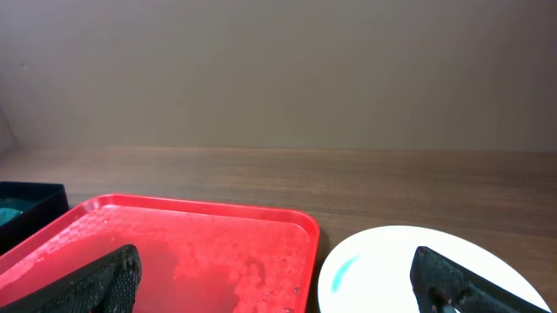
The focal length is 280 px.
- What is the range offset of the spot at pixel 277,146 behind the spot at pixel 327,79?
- 9.3 centimetres
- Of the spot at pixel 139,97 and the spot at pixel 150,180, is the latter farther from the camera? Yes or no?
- No
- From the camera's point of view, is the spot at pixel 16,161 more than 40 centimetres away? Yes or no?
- Yes
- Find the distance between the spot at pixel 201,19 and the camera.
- 57.7 centimetres
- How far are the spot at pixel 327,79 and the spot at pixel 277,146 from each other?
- 19.0 centimetres
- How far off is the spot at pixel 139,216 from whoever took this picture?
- 44.8 centimetres
